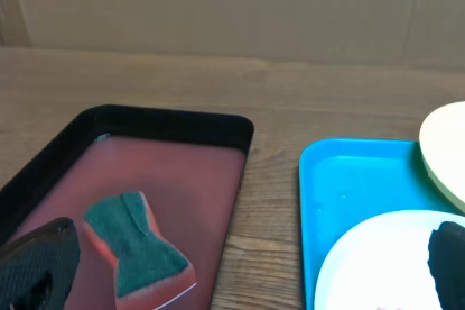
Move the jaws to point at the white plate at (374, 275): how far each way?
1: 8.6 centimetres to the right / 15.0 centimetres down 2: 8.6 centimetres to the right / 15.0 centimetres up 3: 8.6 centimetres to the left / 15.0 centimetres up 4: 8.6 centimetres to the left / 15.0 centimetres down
1: 8.6 centimetres to the right / 15.0 centimetres down
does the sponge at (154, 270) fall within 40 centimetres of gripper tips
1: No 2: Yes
2: Yes
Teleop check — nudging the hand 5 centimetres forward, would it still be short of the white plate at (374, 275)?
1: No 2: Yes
2: Yes
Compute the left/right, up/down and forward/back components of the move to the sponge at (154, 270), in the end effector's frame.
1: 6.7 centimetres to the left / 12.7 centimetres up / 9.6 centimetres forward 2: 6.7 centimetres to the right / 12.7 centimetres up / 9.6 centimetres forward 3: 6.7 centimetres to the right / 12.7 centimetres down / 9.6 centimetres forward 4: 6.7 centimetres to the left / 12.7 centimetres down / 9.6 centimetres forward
4: 6.7 centimetres to the left / 12.7 centimetres down / 9.6 centimetres forward
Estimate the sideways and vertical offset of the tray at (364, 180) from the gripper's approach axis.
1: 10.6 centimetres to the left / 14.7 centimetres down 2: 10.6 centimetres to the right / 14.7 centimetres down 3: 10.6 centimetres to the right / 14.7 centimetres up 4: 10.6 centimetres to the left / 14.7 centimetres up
2: 10.6 centimetres to the right / 14.7 centimetres down
